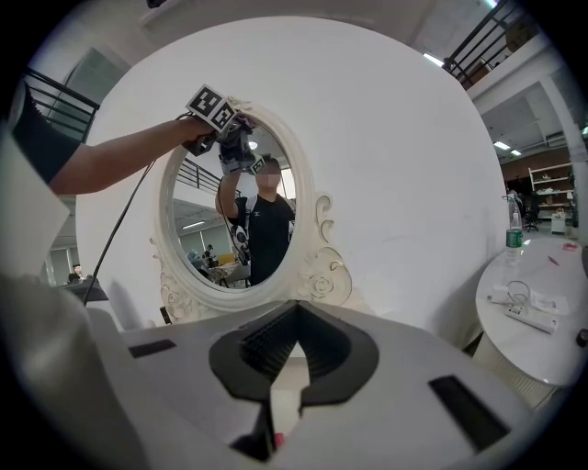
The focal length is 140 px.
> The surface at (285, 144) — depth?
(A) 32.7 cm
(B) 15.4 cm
A
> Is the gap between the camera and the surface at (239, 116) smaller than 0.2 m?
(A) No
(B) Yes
A
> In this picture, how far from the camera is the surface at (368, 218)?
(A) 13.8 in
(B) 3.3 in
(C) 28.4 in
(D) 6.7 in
A
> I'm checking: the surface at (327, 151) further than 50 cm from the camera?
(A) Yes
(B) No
B
